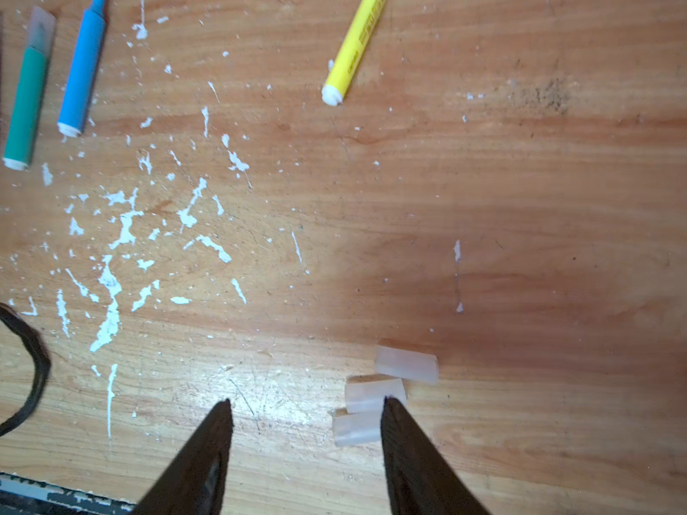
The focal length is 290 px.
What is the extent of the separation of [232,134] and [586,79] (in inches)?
9.19

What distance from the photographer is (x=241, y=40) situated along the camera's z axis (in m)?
0.21

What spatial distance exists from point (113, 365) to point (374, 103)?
0.27 m

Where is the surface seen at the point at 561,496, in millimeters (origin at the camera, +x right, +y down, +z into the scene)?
(119, 124, 180)

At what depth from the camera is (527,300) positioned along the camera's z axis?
0.19m

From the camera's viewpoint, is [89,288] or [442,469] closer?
[442,469]

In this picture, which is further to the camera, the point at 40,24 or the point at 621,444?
the point at 40,24

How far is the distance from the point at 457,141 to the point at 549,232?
7.6 centimetres

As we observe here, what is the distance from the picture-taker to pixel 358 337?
19.3 centimetres

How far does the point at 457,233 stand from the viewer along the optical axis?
7.62 inches

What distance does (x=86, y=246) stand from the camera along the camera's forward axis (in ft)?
0.69

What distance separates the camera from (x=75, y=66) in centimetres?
20.7

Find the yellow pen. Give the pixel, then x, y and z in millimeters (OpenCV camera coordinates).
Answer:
(354, 49), at (6, -131, 193)

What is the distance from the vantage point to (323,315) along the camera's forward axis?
7.67 inches

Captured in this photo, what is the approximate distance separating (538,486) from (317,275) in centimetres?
16.8

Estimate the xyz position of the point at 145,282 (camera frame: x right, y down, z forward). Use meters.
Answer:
(-0.152, 0.018, 0.204)

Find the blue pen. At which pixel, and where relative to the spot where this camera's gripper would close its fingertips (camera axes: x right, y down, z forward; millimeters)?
(80, 71), offset (-203, -192, 114)

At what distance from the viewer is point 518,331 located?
18.8cm
